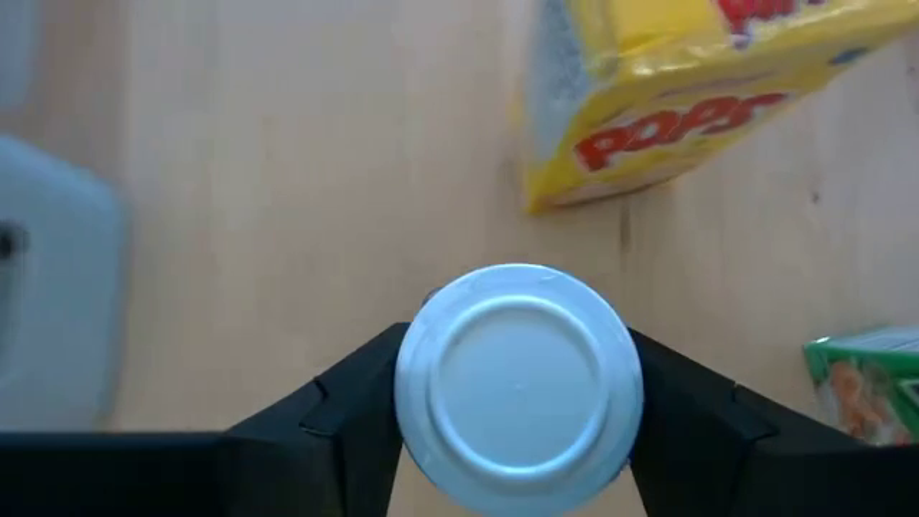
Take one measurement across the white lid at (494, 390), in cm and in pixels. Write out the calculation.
Physical span ~ 4.5 cm
Opposite edges: (395, 390), (642, 390)
Span in the image = 642 - 395 = 247 px
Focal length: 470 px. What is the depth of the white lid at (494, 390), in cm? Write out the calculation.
Depth = focal length * physical span / span in the image = 470 * 4.5 / 247 = 8.6 cm
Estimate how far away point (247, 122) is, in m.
0.226
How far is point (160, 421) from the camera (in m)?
0.210
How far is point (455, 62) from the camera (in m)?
0.225
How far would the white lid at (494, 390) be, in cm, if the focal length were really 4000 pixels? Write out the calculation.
Depth = focal length * physical span / span in the image = 4000 * 4.5 / 247 = 72.9 cm
